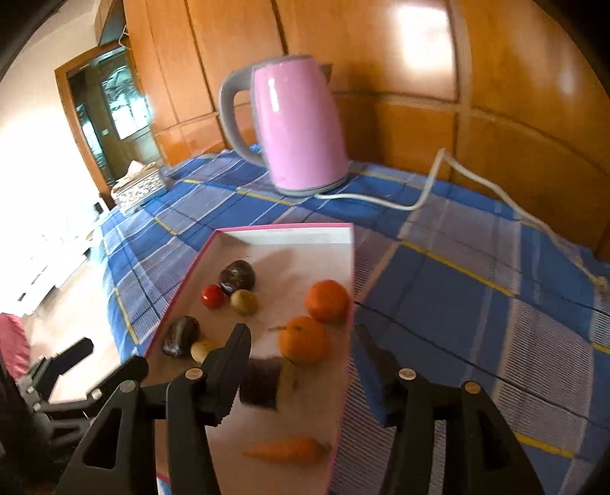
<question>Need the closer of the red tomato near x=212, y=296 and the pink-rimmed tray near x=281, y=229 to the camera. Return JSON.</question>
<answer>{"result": "red tomato"}</answer>
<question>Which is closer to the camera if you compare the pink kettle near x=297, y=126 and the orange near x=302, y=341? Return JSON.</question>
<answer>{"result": "orange"}</answer>
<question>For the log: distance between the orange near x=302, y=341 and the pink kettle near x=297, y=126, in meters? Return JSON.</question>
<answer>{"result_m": 0.303}</answer>
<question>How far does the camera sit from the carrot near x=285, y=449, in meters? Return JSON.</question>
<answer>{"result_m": 0.125}</answer>
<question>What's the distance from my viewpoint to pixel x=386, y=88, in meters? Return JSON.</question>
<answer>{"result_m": 0.330}</answer>
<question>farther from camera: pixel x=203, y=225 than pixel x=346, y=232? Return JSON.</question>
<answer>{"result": true}</answer>
